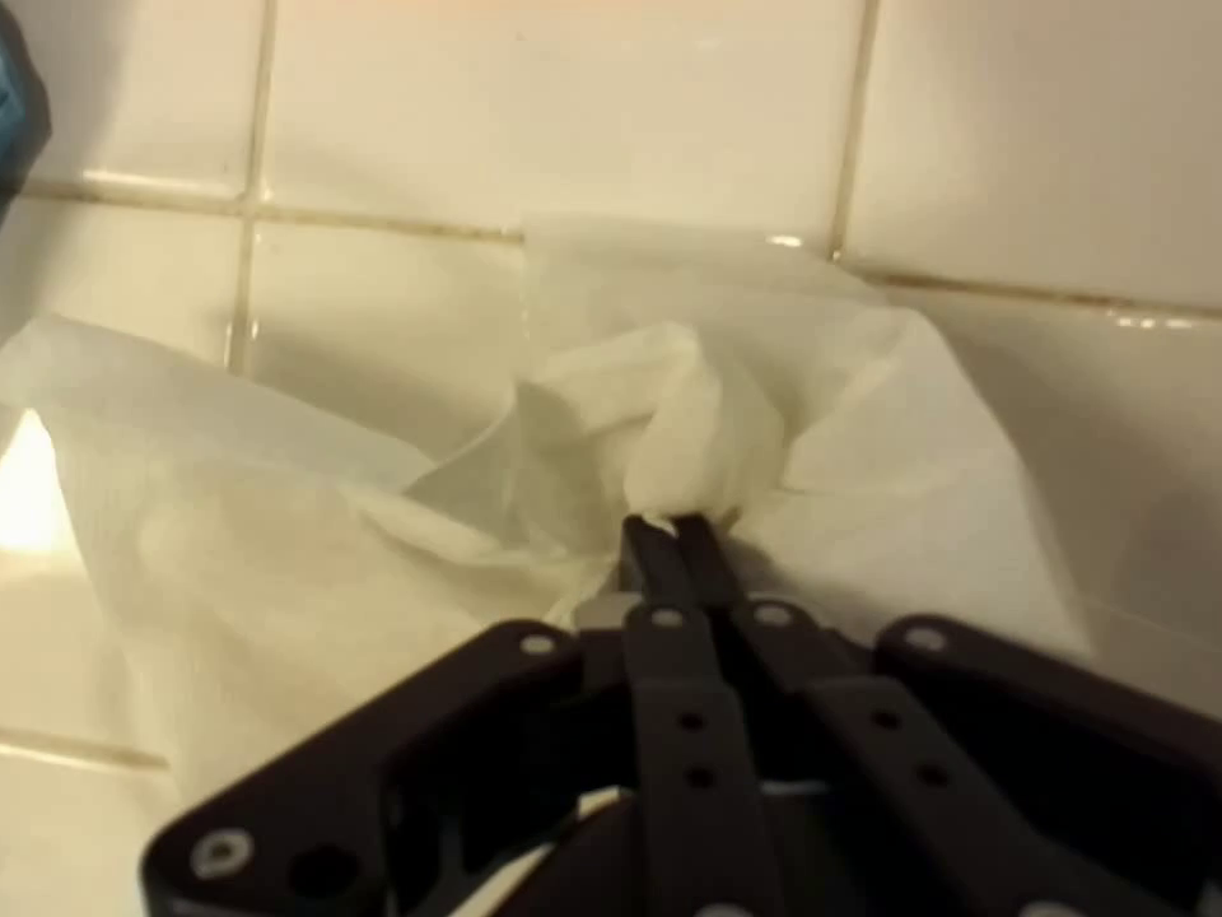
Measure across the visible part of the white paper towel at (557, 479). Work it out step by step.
True span ~ 16.0 cm
Edge pixels: (83, 556), (986, 410)
Span in pixels = sqrt((986 - 83)**2 + (556 - 410)**2) = 915 px
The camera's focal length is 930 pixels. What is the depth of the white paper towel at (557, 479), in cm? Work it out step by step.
Depth = focal length * true span / span in pixels = 930 * 16.0 / 915 = 16.3 cm
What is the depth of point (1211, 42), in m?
0.15
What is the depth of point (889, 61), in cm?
16.2
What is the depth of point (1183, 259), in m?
0.16
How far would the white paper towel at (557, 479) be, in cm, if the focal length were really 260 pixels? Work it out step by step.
Depth = focal length * true span / span in pixels = 260 * 16.0 / 915 = 4.5 cm
